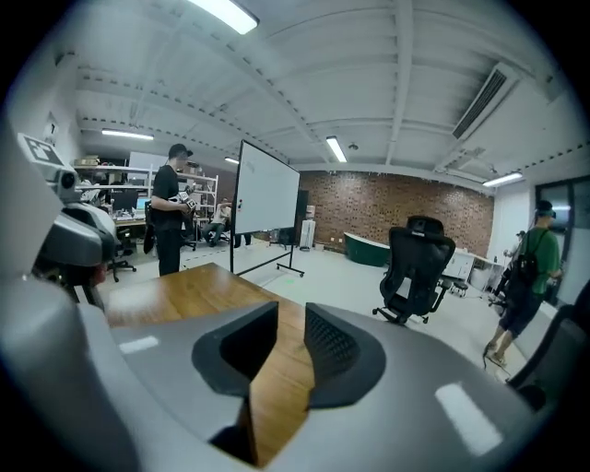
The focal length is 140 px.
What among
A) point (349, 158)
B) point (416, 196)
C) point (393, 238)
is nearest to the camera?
point (393, 238)

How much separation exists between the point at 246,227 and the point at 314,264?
211.6 centimetres

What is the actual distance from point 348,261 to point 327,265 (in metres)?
0.76

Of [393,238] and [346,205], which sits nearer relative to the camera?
[393,238]

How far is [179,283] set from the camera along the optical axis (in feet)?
1.74

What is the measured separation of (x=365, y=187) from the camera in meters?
3.65

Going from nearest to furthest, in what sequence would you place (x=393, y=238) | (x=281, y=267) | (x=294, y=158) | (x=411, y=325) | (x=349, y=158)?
(x=393, y=238) < (x=411, y=325) < (x=281, y=267) < (x=349, y=158) < (x=294, y=158)

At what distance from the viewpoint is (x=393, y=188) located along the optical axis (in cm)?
332.6

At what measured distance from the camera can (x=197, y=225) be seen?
131.82 inches

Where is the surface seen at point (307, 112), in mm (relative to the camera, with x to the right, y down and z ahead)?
(236, -2268, 2100)

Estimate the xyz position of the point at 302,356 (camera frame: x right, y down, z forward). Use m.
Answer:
(0.022, 0.336, 0.312)

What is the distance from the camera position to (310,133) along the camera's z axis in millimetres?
2619

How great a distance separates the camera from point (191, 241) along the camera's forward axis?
3.04 m

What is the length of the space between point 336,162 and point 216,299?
447.3 centimetres

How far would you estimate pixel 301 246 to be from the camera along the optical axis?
408.4cm

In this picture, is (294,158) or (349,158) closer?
(349,158)

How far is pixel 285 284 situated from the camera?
2126mm

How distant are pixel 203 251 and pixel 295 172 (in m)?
2.66

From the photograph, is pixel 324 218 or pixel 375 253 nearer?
pixel 375 253

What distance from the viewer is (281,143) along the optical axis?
3.40 meters

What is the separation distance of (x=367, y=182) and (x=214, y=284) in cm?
428.2

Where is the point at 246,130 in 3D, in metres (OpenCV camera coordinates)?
(-1.156, -2.505, 2.789)

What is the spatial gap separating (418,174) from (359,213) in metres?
2.06
